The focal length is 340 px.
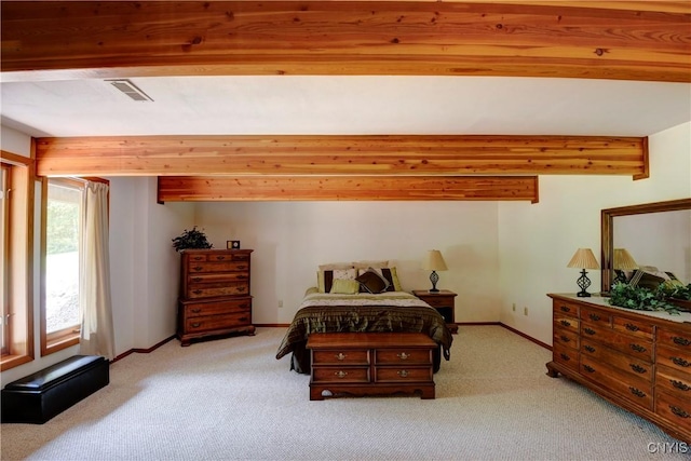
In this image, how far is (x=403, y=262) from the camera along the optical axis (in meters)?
5.94

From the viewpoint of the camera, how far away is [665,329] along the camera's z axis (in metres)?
2.38

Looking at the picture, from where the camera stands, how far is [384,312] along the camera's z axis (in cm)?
374

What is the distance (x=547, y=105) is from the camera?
7.87 ft

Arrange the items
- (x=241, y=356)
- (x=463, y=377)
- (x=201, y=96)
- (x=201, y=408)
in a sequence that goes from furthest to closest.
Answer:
(x=241, y=356), (x=463, y=377), (x=201, y=408), (x=201, y=96)

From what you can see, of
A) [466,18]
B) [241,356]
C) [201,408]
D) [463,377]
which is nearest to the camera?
[466,18]

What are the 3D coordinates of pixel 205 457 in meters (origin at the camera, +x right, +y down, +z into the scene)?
(-0.92, 1.48, 2.26)

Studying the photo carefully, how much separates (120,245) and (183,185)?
1.12 metres

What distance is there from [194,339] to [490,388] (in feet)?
12.9

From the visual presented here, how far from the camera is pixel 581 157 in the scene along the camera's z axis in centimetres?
319

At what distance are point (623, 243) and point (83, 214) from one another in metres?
5.52

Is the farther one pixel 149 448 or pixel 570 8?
pixel 149 448

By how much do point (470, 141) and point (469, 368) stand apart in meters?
2.46

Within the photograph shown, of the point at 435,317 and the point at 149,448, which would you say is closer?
the point at 149,448

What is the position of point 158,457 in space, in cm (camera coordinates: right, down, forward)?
(-123, 149, 226)

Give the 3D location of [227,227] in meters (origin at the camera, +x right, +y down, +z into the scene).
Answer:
(-2.03, -0.06, 5.93)

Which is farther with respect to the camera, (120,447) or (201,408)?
(201,408)

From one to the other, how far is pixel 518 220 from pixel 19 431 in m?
6.09

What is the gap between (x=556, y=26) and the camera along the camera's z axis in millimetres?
1425

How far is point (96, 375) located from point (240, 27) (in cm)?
347

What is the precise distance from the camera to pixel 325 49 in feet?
4.58

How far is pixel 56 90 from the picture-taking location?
211 cm

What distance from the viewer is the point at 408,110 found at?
98.7 inches
